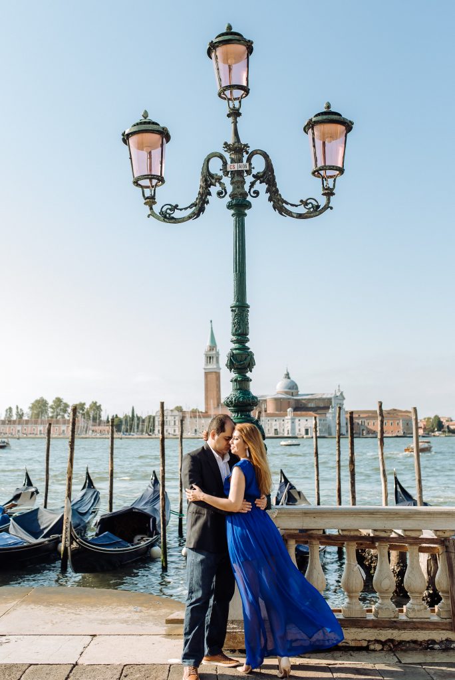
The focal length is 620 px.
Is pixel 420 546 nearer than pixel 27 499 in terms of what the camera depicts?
Yes

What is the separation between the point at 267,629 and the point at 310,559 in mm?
758

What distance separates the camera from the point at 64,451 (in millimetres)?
68312

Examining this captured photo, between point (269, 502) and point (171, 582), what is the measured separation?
7.70 m

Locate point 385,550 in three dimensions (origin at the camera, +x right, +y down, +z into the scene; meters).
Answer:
(0.86, 1.15, 3.35)

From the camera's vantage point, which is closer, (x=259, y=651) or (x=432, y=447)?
(x=259, y=651)

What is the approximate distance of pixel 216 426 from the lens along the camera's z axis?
9.71ft

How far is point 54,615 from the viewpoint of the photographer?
392 cm

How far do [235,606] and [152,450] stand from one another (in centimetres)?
6588

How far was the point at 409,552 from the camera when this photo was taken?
332cm

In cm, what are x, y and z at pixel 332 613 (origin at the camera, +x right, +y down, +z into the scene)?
(48, 125, 280)

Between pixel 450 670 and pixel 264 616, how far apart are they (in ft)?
3.00

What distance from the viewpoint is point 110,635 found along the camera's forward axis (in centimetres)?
332

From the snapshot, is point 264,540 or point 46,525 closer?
point 264,540

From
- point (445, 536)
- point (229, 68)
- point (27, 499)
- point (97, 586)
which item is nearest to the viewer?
point (445, 536)

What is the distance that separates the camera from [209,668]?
2.90m

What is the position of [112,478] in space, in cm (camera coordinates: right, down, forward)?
(-326, 391, 1736)

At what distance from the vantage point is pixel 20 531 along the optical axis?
10789mm

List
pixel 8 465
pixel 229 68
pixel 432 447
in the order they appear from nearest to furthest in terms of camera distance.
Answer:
pixel 229 68
pixel 8 465
pixel 432 447

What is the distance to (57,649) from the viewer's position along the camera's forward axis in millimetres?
3096

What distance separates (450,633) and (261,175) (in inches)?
113

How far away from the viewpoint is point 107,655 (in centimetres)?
300

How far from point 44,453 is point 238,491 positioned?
62.3 m
